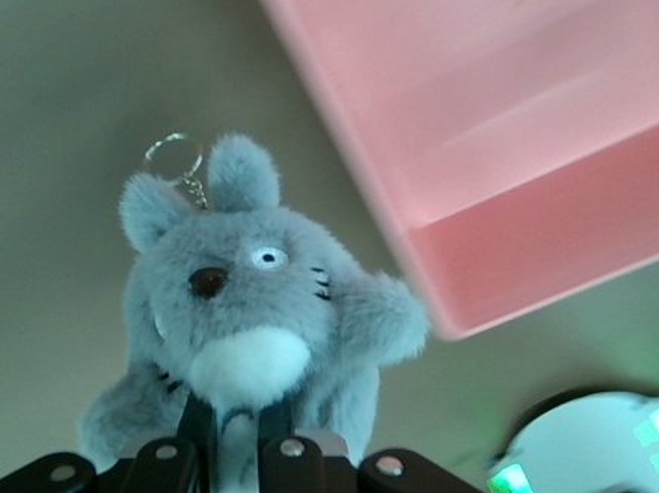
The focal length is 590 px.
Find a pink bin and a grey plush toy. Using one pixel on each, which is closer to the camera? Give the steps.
Pink bin: at (513, 9), depth ≈ 34.9 cm
Grey plush toy: at (252, 311), depth ≈ 14.9 cm
Comparison: 14.9 < 34.9
Closer: grey plush toy
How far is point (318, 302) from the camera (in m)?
0.154
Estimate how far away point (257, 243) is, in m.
0.172
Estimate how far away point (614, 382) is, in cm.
55.5
